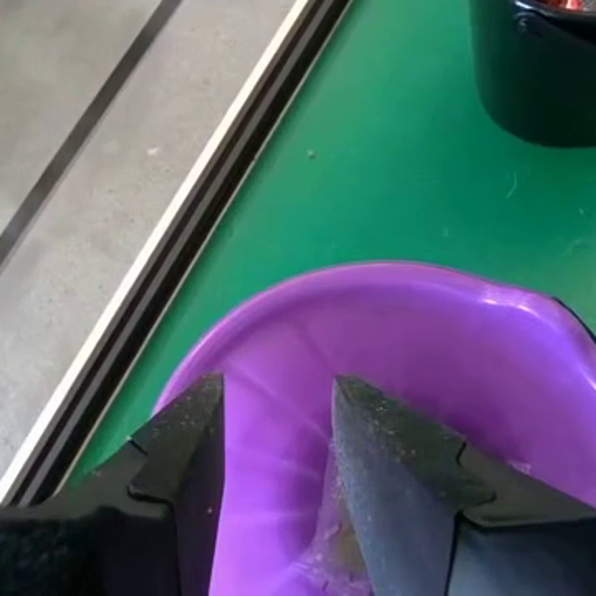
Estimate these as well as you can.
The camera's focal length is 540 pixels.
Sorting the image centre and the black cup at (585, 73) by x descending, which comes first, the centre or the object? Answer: The object.
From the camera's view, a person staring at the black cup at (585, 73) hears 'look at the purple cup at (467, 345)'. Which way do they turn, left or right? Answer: Left.
